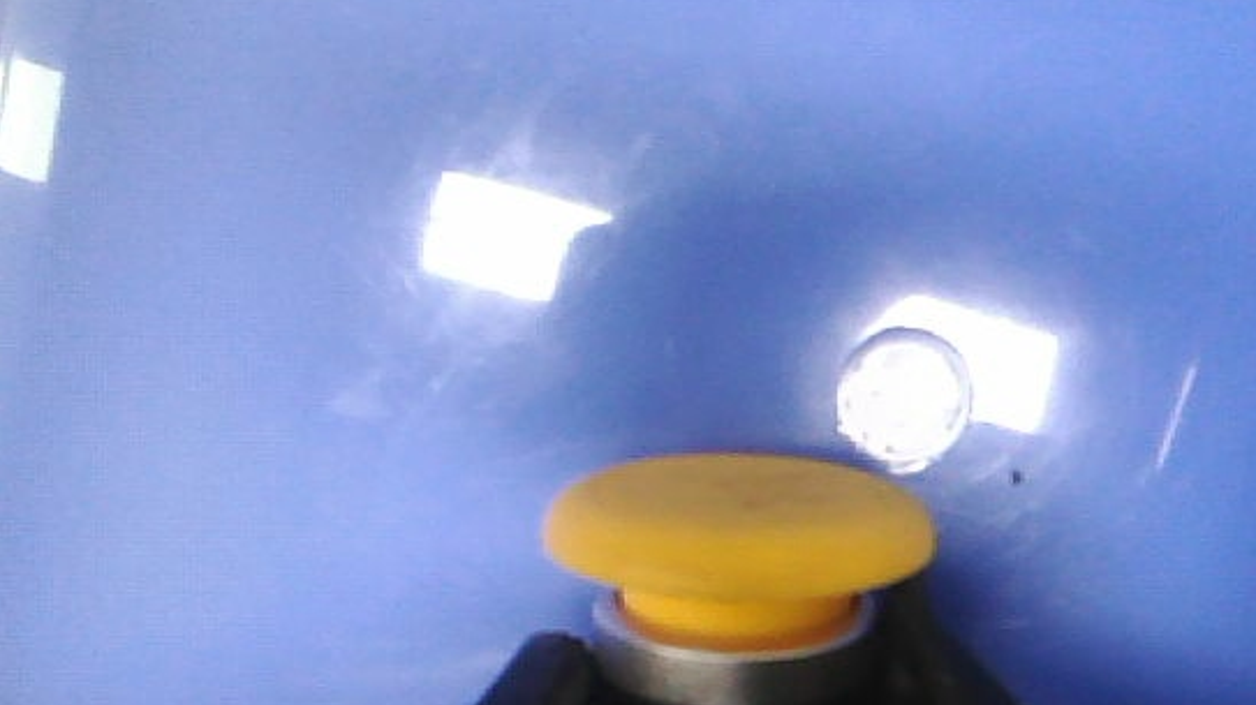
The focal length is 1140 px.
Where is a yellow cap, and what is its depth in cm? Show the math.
Location: (734, 553)
Edges: (549, 552), (931, 552)
Size in the image = 931 - 549 = 382 px
Real size ≈ 3.8 cm
Distance from the camera = focal length × real size / size in the image = 1140 × 3.8 / 382 = 11.3 cm
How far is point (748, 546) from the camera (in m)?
0.105
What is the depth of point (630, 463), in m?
0.128
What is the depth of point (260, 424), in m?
0.133
